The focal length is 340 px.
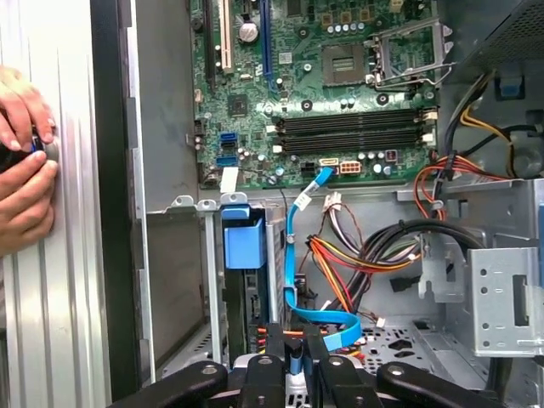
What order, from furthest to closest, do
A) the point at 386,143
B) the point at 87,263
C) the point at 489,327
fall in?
the point at 87,263
the point at 386,143
the point at 489,327

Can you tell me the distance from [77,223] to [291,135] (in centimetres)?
27.8

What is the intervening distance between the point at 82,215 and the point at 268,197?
0.754 ft

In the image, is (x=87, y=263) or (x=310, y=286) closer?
(x=310, y=286)

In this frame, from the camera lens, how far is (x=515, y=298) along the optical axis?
183 mm

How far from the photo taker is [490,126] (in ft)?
0.88

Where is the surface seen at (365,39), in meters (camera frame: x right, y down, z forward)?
(0.093, -0.167, 0.329)

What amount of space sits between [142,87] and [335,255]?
20.9 centimetres

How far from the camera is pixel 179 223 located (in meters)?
0.32

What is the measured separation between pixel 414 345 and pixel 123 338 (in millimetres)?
240

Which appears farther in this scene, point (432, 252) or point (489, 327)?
point (432, 252)

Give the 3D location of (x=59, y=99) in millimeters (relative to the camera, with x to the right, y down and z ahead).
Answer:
(-259, -133, 404)

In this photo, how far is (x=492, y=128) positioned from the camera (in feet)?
0.88

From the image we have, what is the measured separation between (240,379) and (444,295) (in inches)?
9.41

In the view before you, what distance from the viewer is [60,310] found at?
407 millimetres

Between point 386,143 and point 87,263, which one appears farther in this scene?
point 87,263

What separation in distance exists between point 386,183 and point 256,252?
7.38 inches

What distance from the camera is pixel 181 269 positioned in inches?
12.42

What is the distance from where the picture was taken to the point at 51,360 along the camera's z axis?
0.41 m

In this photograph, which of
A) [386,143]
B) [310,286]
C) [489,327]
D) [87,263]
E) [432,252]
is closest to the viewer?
[489,327]

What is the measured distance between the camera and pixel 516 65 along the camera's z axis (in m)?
0.29

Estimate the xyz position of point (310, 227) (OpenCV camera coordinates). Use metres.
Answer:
(0.040, 0.020, 0.352)

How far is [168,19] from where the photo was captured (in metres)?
0.31
